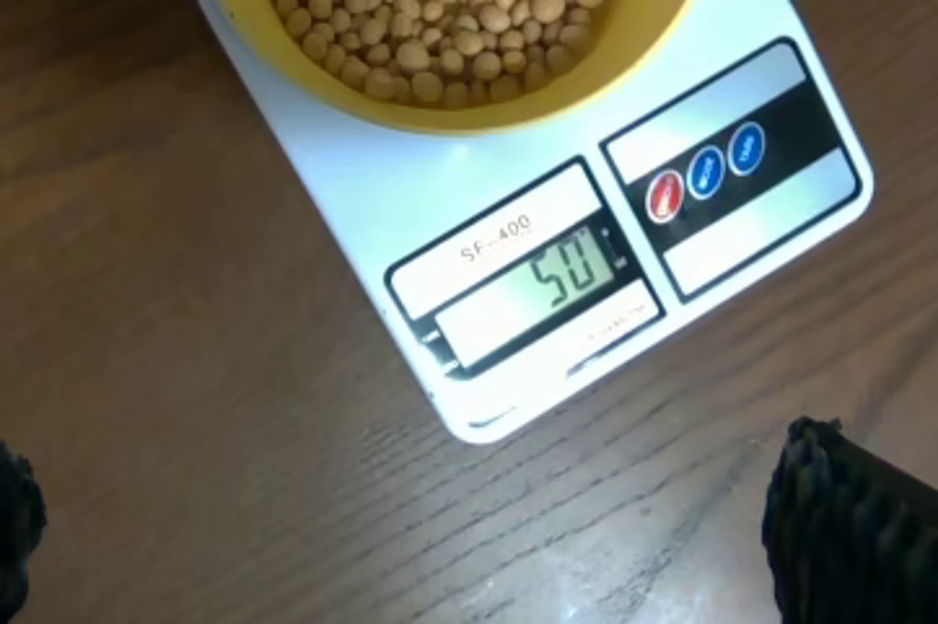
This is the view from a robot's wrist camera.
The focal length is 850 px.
Is the white scale near [548, 239] at a distance of less than 0.4 m from the tips of the gripper fingers? Yes.
